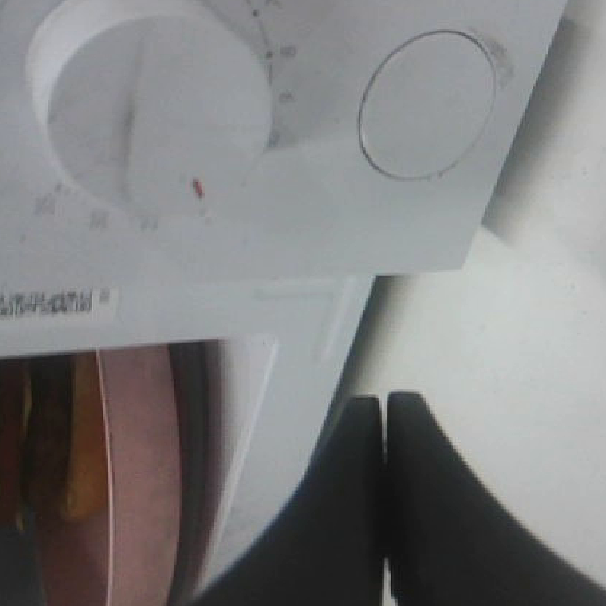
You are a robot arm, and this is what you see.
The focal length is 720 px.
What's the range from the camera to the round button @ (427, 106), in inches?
It's 6.2 in away.
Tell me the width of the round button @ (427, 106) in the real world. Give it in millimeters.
The round button @ (427, 106): about 33 mm.
